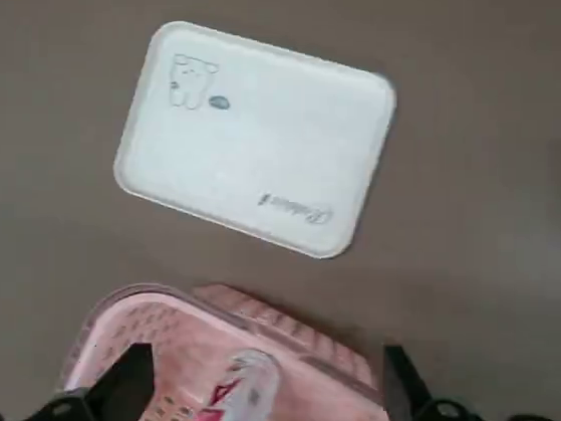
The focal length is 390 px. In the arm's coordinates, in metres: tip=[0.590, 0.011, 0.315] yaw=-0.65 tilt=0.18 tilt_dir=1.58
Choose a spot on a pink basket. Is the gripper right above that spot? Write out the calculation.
Pink basket: at (327, 414)
Going straight down, the gripper lands at: (317, 268)
Error right in the image: about 0.013 m
Error up in the image: about -0.174 m
Image right, in the arm's axes = (cos(yaw), sin(yaw)) = (cos(-0.65), sin(-0.65)) = (0.796, -0.605)
Image up, in the arm's axes = (-sin(yaw), cos(yaw)) = (0.605, 0.796)
Move = error right * image right + error up * image up = 0.013 * (0.796, -0.605) + (-0.174) * (0.605, 0.796) = (-0.095, -0.146) m
Goal = tip + move = (0.590, 0.011) + (-0.095, -0.146) = (0.495, -0.135) m
Length of the move = sqrt((-0.095)^2 + (-0.146)^2) = 0.174 m
Lined up (within 0.02 m)? 0.174 >= 0.02, so no
